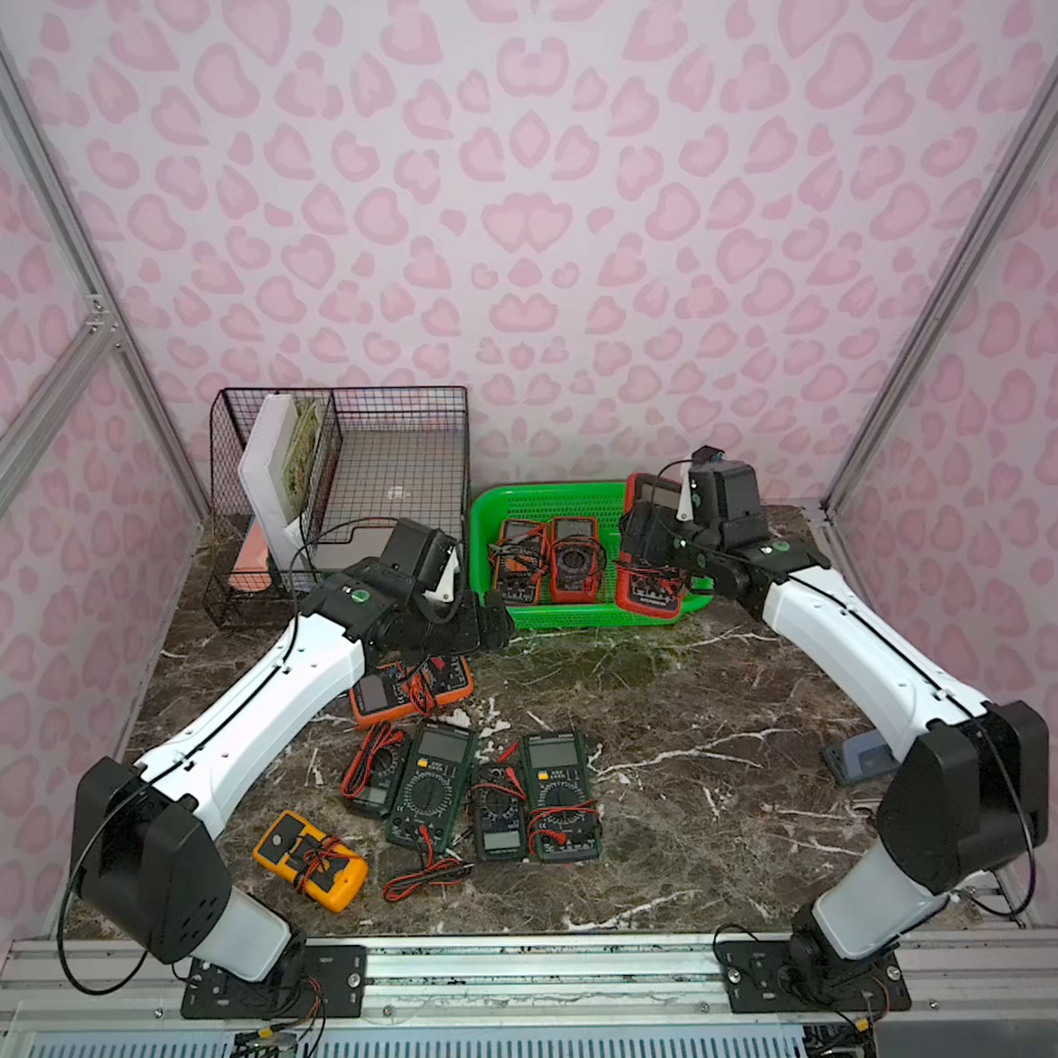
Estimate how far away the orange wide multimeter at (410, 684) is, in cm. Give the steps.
Edge pixels: (349, 705), (472, 664)
Actual span: about 18.5 cm
Span in the image = sqrt((472 - 349)^2 + (705 - 664)^2) = 130 px
Focal length: about 660 px
Distance from the camera = focal length * actual span / span in the image = 660 * 18.5 / 130 = 93.9 cm
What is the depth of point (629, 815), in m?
0.874
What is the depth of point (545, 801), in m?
0.850
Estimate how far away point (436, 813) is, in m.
0.851
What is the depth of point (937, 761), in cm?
43.8
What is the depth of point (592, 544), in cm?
109.7
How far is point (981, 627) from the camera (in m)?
0.919
